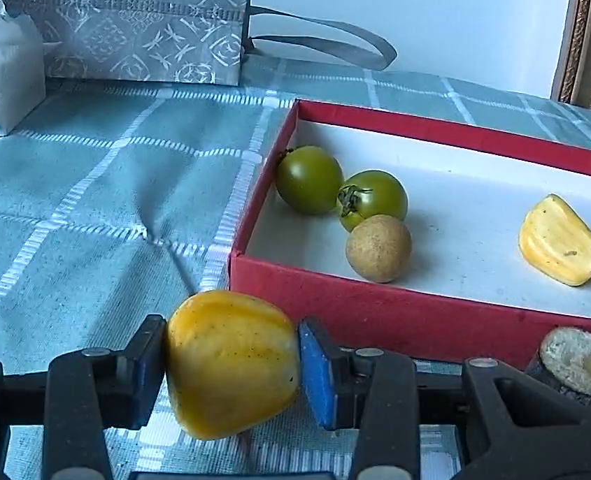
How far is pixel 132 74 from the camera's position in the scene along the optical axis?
401 millimetres

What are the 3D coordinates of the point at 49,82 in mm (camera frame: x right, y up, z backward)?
(-217, 139, -412)

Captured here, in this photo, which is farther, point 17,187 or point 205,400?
point 17,187

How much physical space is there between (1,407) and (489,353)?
163 mm

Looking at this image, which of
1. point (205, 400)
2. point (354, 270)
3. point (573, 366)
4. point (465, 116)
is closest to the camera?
point (205, 400)

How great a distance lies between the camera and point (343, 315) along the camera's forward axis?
0.187 meters

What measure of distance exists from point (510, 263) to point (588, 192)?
13.2 centimetres

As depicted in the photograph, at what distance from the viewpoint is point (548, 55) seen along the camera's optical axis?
635mm

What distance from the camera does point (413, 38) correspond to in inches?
26.88

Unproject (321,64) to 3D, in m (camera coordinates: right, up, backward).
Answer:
(0.030, 0.186, -0.537)

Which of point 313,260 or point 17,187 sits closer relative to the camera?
point 313,260

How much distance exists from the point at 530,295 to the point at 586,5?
52.8cm

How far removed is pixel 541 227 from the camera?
25.2 centimetres

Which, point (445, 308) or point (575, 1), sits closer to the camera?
point (445, 308)

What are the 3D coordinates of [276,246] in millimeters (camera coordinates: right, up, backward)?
(-9, -3, -243)

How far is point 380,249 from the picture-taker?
218 millimetres

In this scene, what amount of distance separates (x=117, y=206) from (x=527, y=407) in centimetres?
22.6

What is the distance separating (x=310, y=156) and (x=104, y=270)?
11.6 centimetres

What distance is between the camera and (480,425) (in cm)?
7.7

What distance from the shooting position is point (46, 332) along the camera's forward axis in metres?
0.182

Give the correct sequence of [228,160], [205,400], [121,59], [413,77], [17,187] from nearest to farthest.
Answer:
[205,400]
[17,187]
[228,160]
[121,59]
[413,77]

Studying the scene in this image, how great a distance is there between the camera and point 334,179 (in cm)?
26.3
